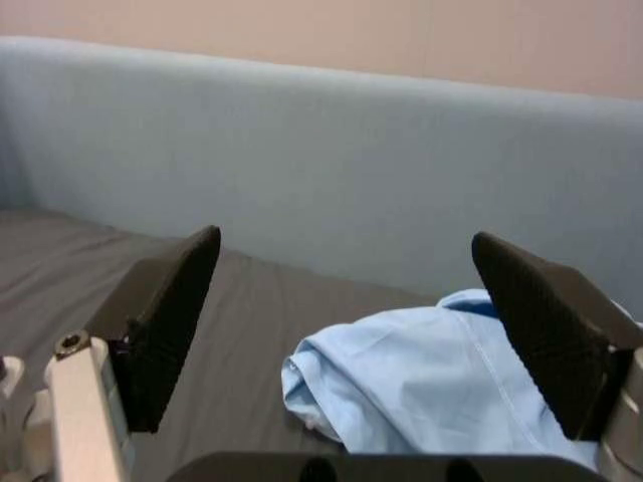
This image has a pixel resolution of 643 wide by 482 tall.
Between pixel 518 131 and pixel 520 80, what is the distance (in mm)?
158

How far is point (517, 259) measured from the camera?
10.6 cm

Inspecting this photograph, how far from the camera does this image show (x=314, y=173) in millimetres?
800

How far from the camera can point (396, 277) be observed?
81.4 centimetres

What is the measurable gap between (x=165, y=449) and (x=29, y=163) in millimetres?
949

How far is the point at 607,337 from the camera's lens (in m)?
0.078

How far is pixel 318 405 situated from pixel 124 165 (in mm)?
783

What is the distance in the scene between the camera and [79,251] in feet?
2.243

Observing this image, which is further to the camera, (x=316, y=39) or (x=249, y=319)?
(x=316, y=39)

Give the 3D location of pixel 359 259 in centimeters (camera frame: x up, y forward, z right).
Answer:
(-3.4, 82.2, 10.0)

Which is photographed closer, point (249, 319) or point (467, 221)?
point (249, 319)

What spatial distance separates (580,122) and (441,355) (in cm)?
56.9

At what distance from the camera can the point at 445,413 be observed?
0.359 m

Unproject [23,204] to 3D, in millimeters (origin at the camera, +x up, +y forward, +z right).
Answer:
(83, 976, -887)

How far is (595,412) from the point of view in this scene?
3.18 inches

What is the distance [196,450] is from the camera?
0.365m

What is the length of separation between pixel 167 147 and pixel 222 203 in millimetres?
182

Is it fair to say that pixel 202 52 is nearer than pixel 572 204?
No

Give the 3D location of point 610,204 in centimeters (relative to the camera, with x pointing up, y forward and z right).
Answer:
(5.9, 69.7, 62.3)

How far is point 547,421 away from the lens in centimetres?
36.7

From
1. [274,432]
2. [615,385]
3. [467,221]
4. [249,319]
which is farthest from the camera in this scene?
[467,221]

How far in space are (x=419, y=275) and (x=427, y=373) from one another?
445 mm

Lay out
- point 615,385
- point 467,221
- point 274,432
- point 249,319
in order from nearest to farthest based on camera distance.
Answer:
point 615,385 → point 274,432 → point 249,319 → point 467,221
